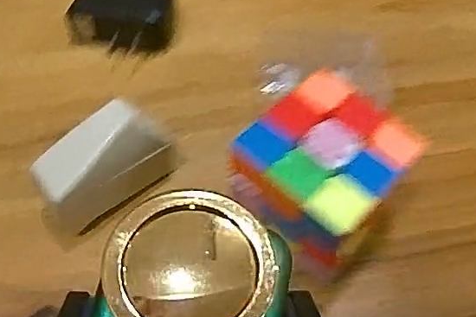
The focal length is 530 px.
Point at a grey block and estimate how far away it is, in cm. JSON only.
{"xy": [103, 174], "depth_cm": 22.2}
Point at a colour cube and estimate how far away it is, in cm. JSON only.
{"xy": [324, 162], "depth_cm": 19.0}
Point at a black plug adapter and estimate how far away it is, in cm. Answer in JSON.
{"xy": [122, 15], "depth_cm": 28.6}
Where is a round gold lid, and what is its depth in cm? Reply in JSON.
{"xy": [183, 270], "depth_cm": 10.2}
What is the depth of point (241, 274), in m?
0.101
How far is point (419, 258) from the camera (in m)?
0.225
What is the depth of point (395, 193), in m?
0.243
